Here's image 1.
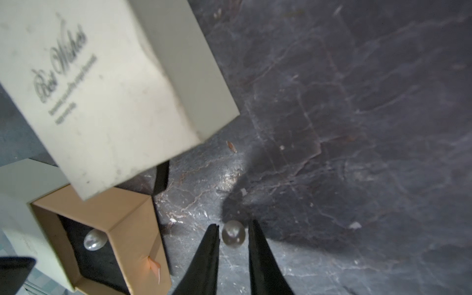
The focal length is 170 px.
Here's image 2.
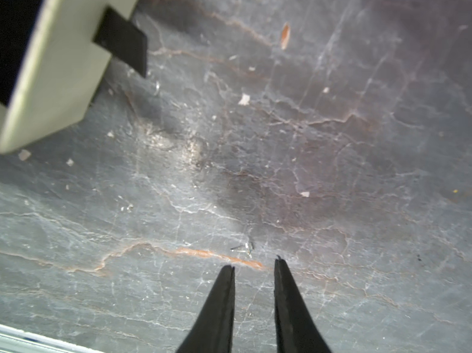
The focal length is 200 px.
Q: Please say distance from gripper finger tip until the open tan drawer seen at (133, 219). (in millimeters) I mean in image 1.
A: 63 mm
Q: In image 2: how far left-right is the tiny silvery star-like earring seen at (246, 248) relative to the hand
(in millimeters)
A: left: 4 mm
